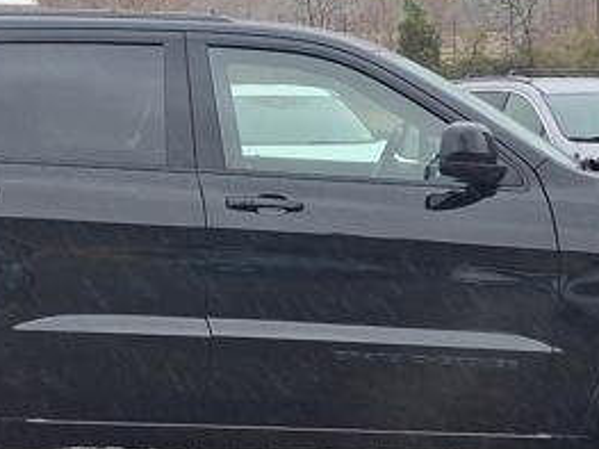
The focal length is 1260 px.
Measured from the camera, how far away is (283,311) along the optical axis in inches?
161

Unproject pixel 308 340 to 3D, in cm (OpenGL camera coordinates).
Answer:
(3, -38, -407)

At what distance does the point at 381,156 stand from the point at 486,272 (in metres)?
0.53

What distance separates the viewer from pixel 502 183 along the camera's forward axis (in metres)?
4.17

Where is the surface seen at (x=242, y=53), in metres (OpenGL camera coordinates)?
(-0.20, 0.58, -4.34)

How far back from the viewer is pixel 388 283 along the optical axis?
4.09 meters

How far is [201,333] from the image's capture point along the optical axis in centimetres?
408

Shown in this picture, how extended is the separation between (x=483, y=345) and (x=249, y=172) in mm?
949

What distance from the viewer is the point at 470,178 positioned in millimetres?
4123

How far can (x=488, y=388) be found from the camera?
13.5 feet

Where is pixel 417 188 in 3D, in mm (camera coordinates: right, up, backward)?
(388, 119, -4160)

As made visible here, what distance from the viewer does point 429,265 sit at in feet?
13.4

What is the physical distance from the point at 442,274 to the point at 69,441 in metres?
1.37

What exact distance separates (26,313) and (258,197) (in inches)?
33.3

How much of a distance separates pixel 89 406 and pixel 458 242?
1.32 m

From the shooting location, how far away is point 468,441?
4166 millimetres

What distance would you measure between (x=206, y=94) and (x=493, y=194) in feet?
3.33

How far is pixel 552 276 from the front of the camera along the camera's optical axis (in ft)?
13.4
